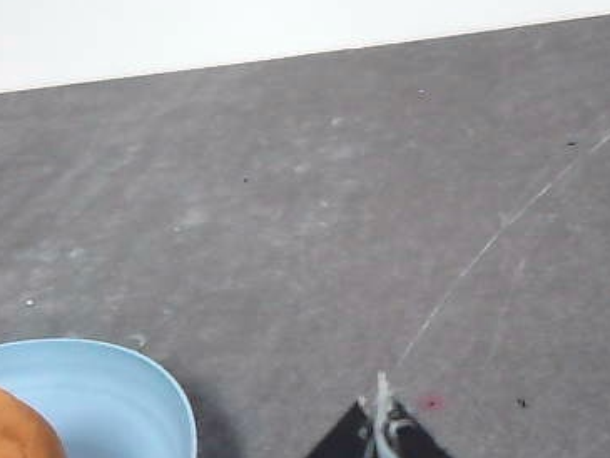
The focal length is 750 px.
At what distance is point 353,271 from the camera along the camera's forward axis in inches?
15.85

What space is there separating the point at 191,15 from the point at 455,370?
567 mm

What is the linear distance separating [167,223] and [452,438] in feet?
0.879

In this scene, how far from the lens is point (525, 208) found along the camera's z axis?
426 mm

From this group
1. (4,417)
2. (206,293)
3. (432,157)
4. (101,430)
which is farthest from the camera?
(432,157)

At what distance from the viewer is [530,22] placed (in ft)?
2.398

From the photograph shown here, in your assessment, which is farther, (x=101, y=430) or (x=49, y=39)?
(x=49, y=39)

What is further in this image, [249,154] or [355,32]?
[355,32]

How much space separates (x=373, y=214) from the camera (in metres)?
0.455

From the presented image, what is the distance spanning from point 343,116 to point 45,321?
0.939 feet

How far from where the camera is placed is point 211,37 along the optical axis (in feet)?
2.594

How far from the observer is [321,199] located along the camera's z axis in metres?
0.483

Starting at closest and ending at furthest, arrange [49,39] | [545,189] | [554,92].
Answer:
1. [545,189]
2. [554,92]
3. [49,39]

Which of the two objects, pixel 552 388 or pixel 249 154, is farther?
pixel 249 154

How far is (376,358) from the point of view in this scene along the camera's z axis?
338mm

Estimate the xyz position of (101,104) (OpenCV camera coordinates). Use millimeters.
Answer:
(-191, -117, 744)

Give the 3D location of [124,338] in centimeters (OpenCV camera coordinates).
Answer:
(-9.1, 5.6, 39.1)

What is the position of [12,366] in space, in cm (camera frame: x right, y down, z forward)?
(-13.3, 6.4, 35.8)

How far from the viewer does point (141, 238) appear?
48.5 cm

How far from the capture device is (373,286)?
15.26 inches

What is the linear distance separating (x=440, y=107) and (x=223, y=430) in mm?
349

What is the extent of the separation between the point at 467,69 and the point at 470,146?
15.8 centimetres

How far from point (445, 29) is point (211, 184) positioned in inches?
13.28
